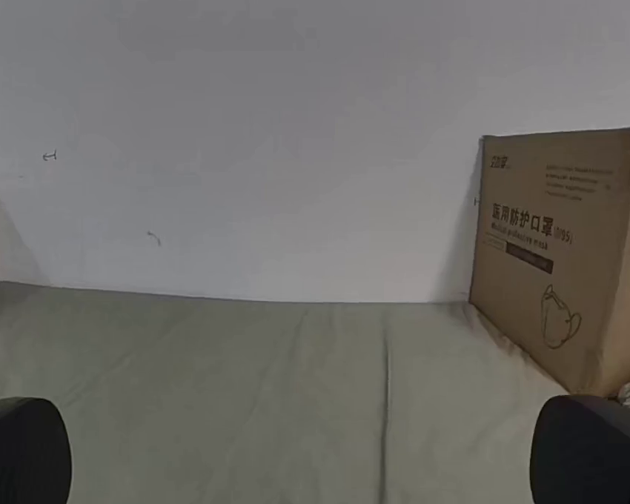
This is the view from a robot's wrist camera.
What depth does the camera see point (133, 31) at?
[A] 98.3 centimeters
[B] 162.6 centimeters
A

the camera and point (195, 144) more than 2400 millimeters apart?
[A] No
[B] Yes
A

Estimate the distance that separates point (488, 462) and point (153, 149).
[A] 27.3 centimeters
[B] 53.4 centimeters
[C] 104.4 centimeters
C

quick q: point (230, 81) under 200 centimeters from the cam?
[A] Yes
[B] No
A

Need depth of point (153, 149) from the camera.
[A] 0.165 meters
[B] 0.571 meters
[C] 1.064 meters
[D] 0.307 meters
C

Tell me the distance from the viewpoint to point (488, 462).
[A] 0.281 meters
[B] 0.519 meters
B

